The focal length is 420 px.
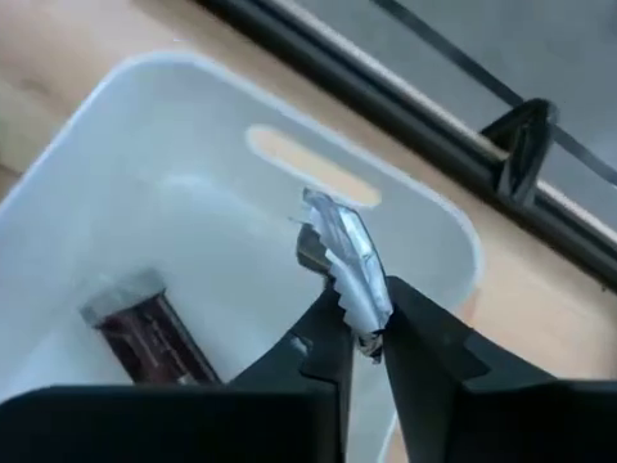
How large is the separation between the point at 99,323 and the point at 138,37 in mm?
146

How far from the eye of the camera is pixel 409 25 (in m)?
1.480

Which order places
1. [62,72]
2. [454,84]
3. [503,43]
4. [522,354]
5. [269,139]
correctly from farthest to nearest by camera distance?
[503,43] > [454,84] > [522,354] > [62,72] > [269,139]

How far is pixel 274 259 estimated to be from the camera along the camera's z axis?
0.207 metres

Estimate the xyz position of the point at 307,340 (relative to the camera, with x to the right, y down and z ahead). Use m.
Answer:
(0.000, 0.018, 0.071)

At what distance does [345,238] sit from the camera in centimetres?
9.1

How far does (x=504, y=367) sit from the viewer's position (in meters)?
0.060

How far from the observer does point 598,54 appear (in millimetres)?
1731

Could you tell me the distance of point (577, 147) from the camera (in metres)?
1.545

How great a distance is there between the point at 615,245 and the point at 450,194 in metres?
0.113

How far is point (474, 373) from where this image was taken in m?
0.059

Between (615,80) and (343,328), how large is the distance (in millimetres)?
2218

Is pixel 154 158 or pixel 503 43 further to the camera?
pixel 503 43

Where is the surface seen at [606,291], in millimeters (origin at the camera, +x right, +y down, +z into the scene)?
(198, 40, 264)

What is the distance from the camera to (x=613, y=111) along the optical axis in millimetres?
1663

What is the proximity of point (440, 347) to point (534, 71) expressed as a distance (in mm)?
1871

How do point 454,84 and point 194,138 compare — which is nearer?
point 194,138
